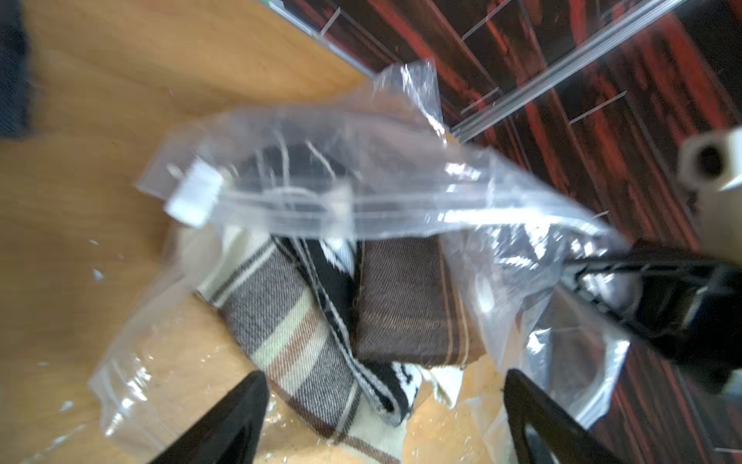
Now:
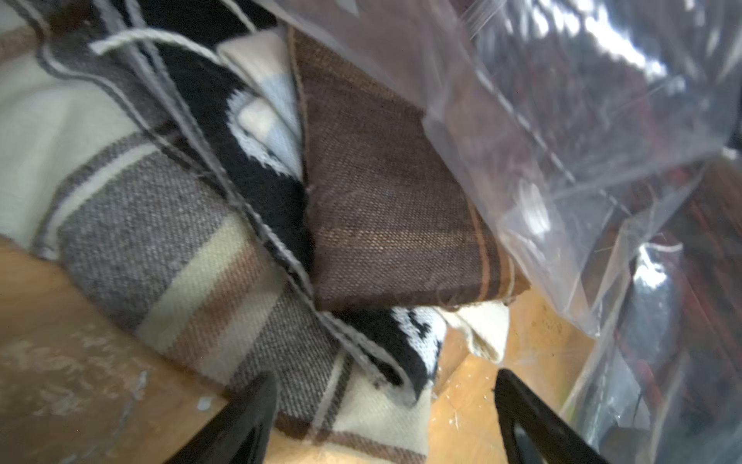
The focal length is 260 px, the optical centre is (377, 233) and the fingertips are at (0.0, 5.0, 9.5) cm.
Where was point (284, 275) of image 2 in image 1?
[330, 331]
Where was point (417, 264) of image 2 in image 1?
[412, 338]
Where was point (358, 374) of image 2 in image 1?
[364, 401]
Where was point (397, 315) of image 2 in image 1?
[394, 367]
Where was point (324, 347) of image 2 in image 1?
[345, 381]
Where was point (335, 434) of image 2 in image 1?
[348, 437]
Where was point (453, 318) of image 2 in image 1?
[427, 373]
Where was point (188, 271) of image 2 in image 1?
[283, 323]
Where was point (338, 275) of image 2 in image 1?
[370, 339]
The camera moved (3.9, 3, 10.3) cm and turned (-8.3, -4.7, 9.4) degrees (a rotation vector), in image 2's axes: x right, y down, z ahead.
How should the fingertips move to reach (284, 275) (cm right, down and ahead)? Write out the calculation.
In image 1: (330, 331)
Lens distortion: small
With the camera's turn undone = (330, 331) rotated by (8.3, 4.7, -9.4) degrees = (366, 294)
Disparity in x = 366 - 284 = 82 px
Pixels from centre = 366 - 377 = -11 px
Depth = (focal length * move right - pixels from centre * move ahead) / disparity = (260 * 3.9 - (-11) * 10.3) / 82 = (1014 - (-113.3)) / 82 = 1127.3 / 82 = 13.7 cm
Right of the camera = (x - centre x) * depth / focal length = (284 - 377) * 13.7 / 260 = -4.9 cm
Down from the camera = (y - centre y) * depth / focal length = (275 - 233) * 13.7 / 260 = 2.2 cm
Offset = (right, down, depth) - fingertips = (-4.9, 2.2, 13.7) - (0.0, 5.0, 9.5) = (-4.9, -2.8, 4.2) cm
Between the fingers? no
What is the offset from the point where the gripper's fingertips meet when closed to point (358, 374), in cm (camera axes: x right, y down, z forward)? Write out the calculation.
In image 1: (364, 401)
Lens distortion: small
With the camera's turn undone = (364, 401) rotated by (8.3, 4.7, -9.4) degrees = (408, 351)
Disparity in x = 408 - 358 = 50 px
Pixels from centre = 408 - 377 = 31 px
Depth = (focal length * move right - pixels from centre * move ahead) / disparity = (260 * 3.9 - 31 * 10.3) / 50 = (1014 - 319.3) / 50 = 694.7 / 50 = 13.9 cm
Right of the camera ≈ -1.1 cm
Down from the camera ≈ 7.1 cm
Offset = (right, down, depth) - fingertips = (-1.1, 7.1, 13.9) - (0.0, 5.0, 9.5) = (-1.1, 2.1, 4.4) cm
Between the fingers? no
